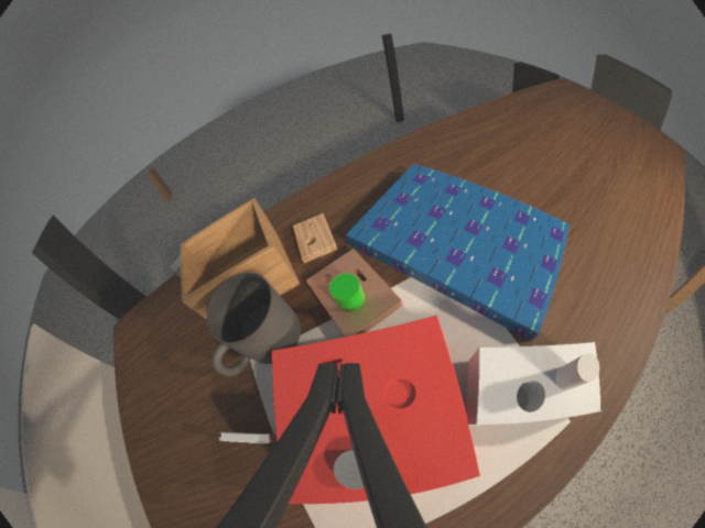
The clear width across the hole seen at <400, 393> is 24 millimetres.
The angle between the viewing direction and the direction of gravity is 37 deg.
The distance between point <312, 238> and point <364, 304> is 128 millimetres.
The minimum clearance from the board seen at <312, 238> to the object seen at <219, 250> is 17 millimetres.
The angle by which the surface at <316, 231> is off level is 1 deg.
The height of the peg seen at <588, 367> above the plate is 36 millimetres.
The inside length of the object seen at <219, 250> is 114 millimetres.
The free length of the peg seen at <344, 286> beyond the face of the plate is 28 millimetres.
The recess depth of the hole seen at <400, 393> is 3 millimetres.
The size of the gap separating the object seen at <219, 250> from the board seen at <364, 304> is 13 millimetres.
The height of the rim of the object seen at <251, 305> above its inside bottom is 66 millimetres.
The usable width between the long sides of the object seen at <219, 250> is 93 millimetres.
